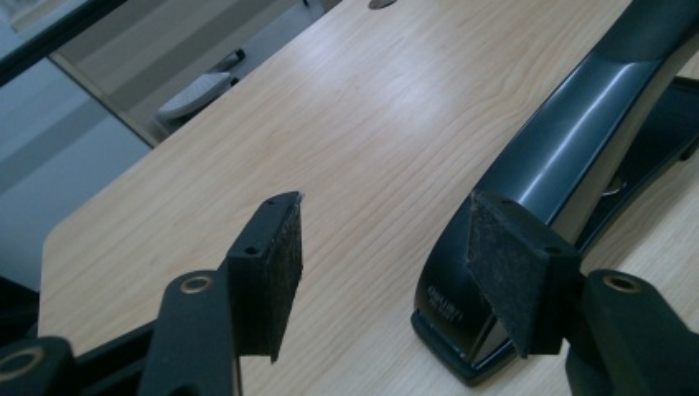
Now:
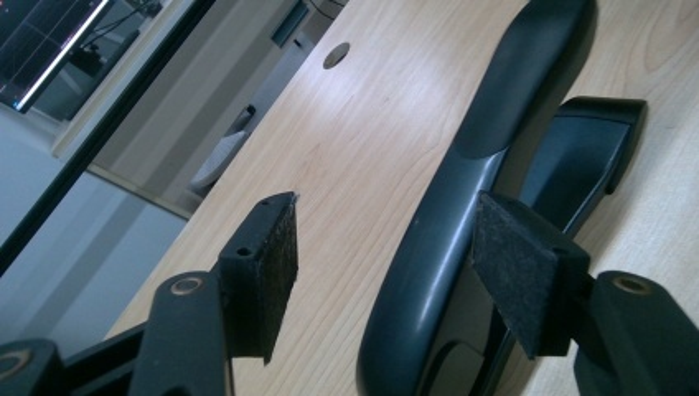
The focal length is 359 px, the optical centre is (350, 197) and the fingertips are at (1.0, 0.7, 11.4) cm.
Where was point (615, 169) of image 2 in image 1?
[694, 139]
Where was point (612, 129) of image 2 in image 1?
[697, 103]
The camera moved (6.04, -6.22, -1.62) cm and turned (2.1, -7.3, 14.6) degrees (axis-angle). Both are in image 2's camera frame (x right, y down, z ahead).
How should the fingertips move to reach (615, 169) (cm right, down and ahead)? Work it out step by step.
Same point in image 1: (694, 139)
Lens distortion: small
Corrected for the turn = (694, 139) rotated by (-2.1, 7.3, -14.6) degrees = (760, 43)
Shift in x = 760 − 615 = 145 px
Pixels from centre = 760 − 350 = 410 px
Depth = (focal length × move right − pixels from centre × move ahead) / shift = (359 × 6.04 − 410 × (-1.62)) / 145 = (2168.36 − (-664.2)) / 145 = 2832.56 / 145 = 19.5 cm
Right of the camera ≈ 14.6 cm
Down from the camera ≈ -1.6 cm
Offset = (right, down, depth) − fingertips = (14.6, -1.6, 19.5) − (1.0, 0.7, 11.4) = (13.6, -2.3, 8.1) cm
Between the fingers? no
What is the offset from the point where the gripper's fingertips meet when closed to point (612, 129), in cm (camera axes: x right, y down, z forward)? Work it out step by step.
Same point in image 1: (697, 103)
Lens distortion: small
Corrected for the turn = (697, 103) rotated by (-2.1, 7.3, -14.6) degrees = (751, 4)
Shift in x = 751 − 612 = 139 px
Pixels from centre = 751 − 350 = 401 px
Depth = (focal length × move right − pixels from centre × move ahead) / shift = (359 × 6.04 − 401 × (-1.62)) / 139 = (2168.36 − (-649.62)) / 139 = 2817.98 / 139 = 20.3 cm
Right of the camera ≈ 15.0 cm
Down from the camera ≈ -3.9 cm
Offset = (right, down, depth) − fingertips = (15.0, -3.9, 20.3) − (1.0, 0.7, 11.4) = (14.0, -4.6, 8.9) cm
Between the fingers? no
